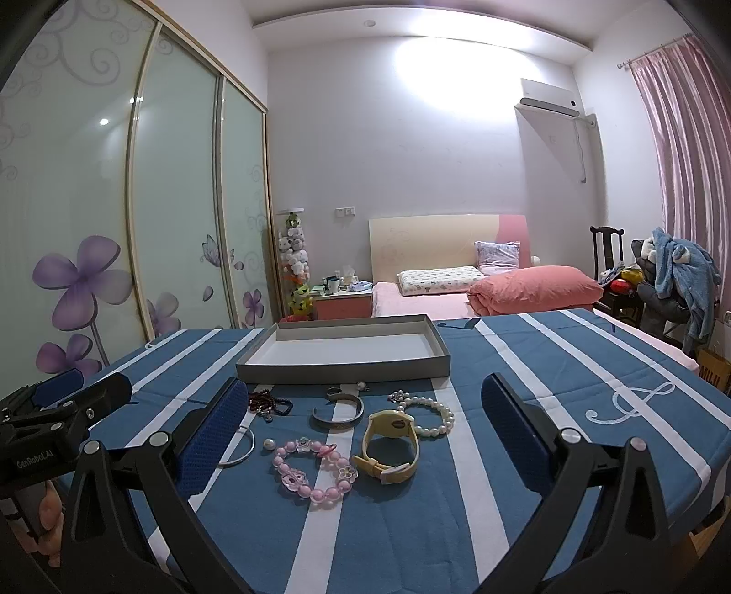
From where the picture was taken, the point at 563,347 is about 412 millimeters away.
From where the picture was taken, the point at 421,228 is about 2331 millimeters away.
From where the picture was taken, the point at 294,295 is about 2330 millimeters away.
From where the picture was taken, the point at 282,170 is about 2329 millimeters away.
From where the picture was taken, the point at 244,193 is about 1915 millimeters away.
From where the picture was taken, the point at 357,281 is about 2420 millimeters away.
